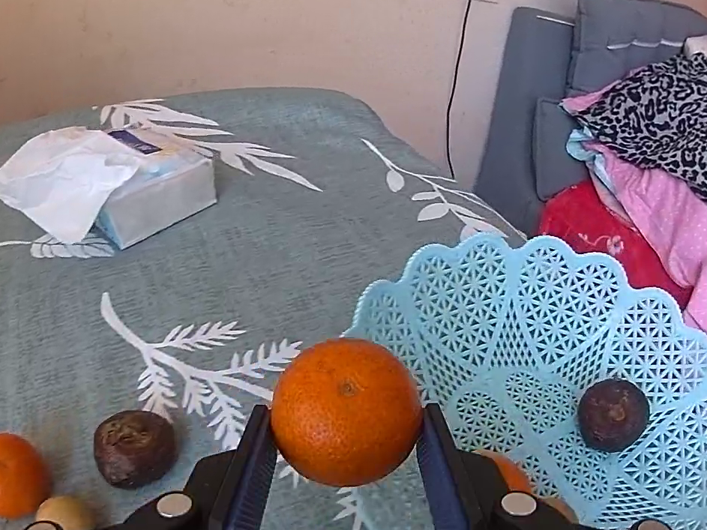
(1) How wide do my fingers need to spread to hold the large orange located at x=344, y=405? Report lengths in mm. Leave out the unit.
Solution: 36
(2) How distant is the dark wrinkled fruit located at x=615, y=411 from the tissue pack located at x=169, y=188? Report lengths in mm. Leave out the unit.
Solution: 316
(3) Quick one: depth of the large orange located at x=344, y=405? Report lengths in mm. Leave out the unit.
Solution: 102
